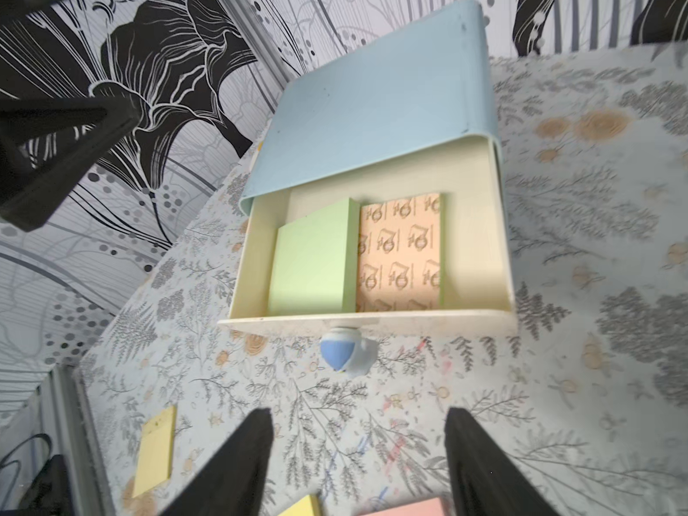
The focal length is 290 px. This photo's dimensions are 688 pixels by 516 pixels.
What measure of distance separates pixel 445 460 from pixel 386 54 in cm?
28.0

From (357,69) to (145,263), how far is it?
628 mm

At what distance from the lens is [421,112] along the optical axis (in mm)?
159

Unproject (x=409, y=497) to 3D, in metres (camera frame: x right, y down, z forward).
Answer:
(0.050, 0.167, 0.217)

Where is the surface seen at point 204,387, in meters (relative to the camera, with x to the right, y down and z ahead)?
(-0.172, 0.150, 0.374)

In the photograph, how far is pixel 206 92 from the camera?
631 mm

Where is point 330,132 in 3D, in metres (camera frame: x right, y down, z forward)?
(-0.008, -0.077, 0.194)

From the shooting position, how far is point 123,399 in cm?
44.2

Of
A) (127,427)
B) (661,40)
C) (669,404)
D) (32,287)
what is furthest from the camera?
(32,287)

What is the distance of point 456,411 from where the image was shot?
90 millimetres

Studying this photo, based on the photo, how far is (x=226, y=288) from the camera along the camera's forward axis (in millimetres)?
451

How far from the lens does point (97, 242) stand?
0.582 meters

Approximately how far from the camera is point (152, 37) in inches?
21.60

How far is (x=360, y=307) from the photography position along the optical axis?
0.180 metres

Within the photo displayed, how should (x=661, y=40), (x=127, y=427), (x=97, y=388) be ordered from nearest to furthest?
(x=661, y=40), (x=127, y=427), (x=97, y=388)

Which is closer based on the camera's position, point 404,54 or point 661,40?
point 404,54

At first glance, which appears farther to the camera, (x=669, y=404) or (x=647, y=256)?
(x=647, y=256)

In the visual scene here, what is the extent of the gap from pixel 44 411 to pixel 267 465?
675 millimetres

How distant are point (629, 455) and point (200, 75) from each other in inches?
31.24

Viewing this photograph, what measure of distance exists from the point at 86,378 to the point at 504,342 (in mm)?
644

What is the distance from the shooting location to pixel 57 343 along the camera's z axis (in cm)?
58.9

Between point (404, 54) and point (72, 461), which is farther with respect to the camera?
point (72, 461)

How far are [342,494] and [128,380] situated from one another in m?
0.389
